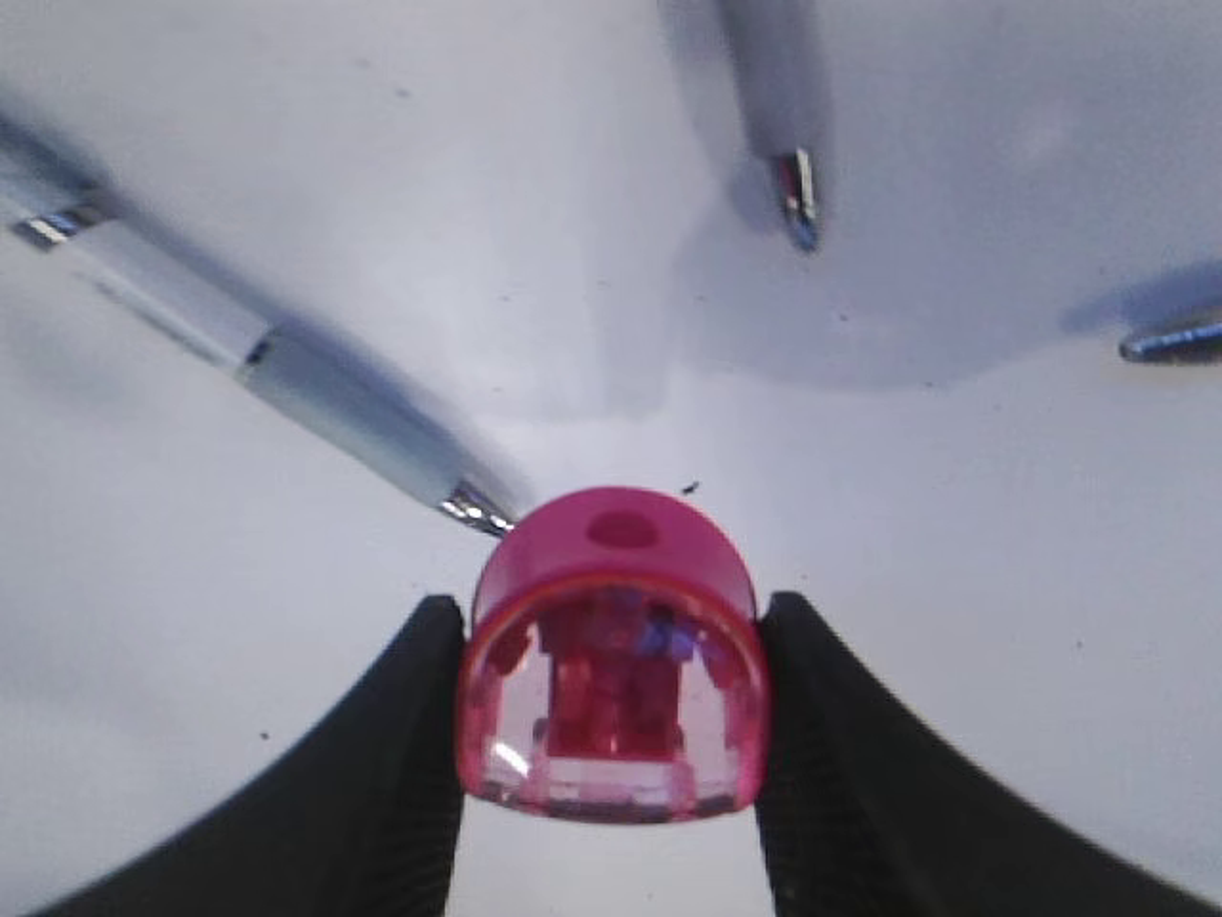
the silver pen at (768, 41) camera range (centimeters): 12.7
